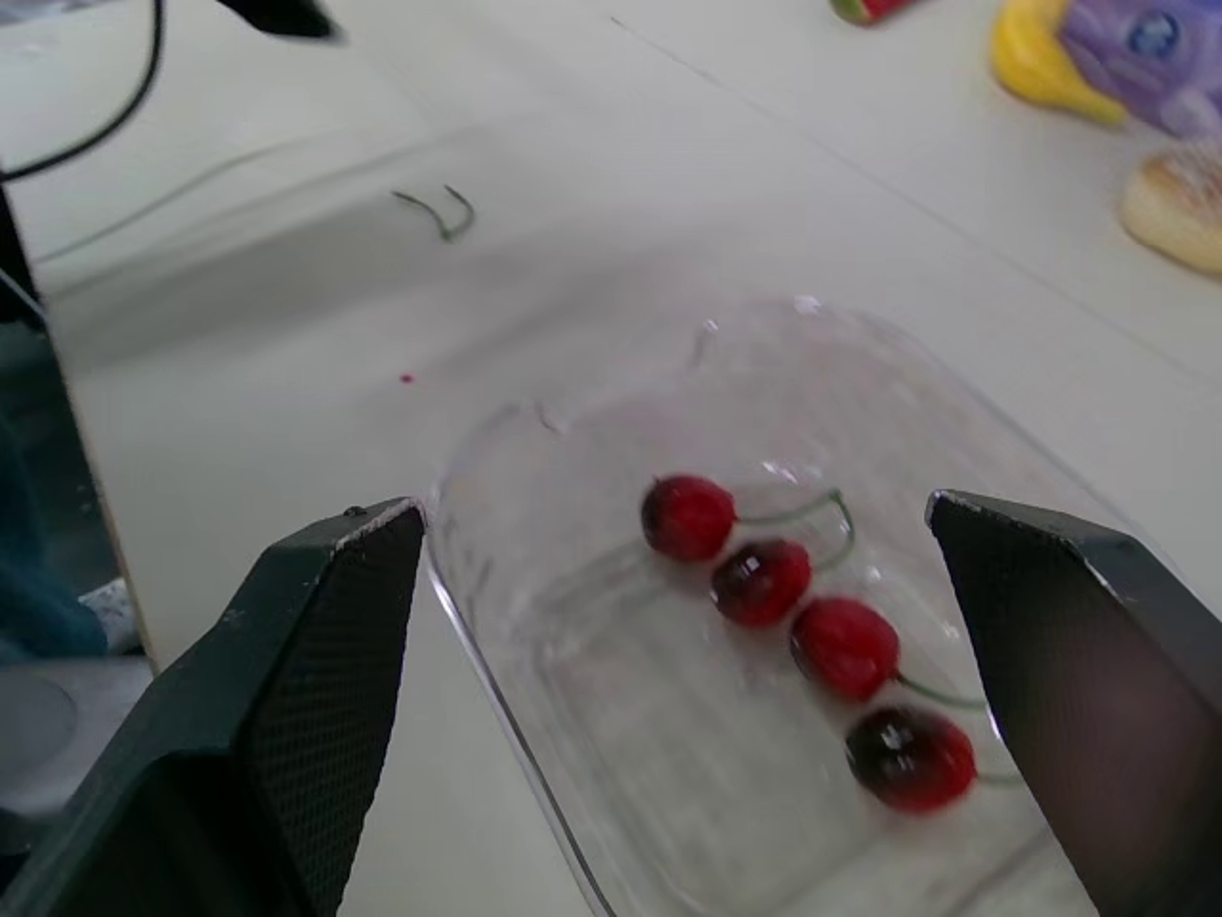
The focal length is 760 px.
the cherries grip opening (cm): 3
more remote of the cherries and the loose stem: loose stem
